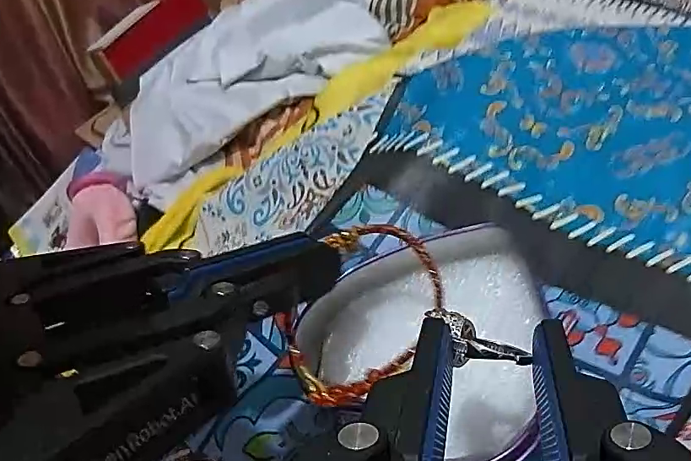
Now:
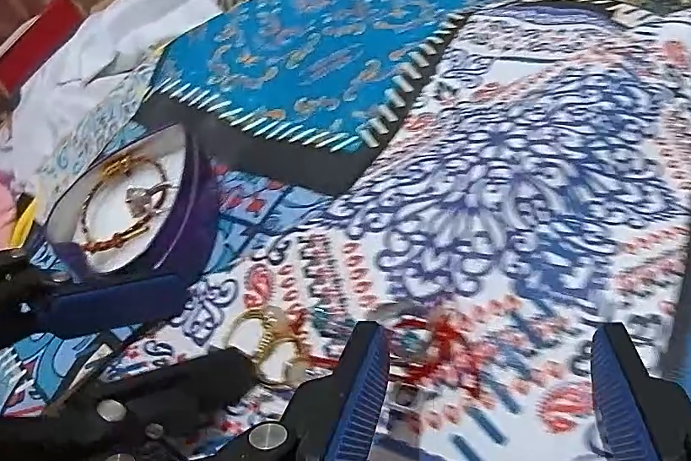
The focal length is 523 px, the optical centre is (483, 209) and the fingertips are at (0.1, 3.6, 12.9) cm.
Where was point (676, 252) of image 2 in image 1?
out of view
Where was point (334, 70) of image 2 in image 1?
[659, 165]
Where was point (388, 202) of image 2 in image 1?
out of view
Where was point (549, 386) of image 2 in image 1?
out of view
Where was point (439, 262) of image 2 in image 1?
out of view
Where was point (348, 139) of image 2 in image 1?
out of view
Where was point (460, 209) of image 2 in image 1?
out of view
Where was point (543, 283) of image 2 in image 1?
out of view
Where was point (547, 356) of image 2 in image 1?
out of view
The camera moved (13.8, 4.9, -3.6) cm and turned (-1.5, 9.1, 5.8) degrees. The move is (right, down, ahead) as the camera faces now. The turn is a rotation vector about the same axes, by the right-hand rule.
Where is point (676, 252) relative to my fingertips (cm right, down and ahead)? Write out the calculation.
Match in image 1: out of view, so can't triangulate
Depth ≈ 15.7 cm
Right of the camera ≈ 6.1 cm
Down from the camera ≈ 1.4 cm
From the fingertips = (right, down, depth) − fingertips = (6.1, 1.4, 15.7) − (0.1, 3.6, 12.9) = (6.0, -2.2, 2.8) cm
Would closing now pinch that exact spot? no
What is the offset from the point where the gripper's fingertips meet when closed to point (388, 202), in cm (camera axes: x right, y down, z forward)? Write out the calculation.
Match in image 1: out of view, so can't triangulate
Depth ≈ 17.9 cm
Right of the camera = (x − centre x) × depth / focal length = (388 − 483) × 17.9 / 523 = -3.3 cm
Down from the camera = (y − centre y) × depth / focal length = (202 − 209) × 17.9 / 523 = -0.2 cm
From the fingertips = (right, down, depth) − fingertips = (-3.3, -0.2, 17.9) − (0.1, 3.6, 12.9) = (-3.4, -3.8, 5.0) cm
Would closing now pinch that exact spot? no
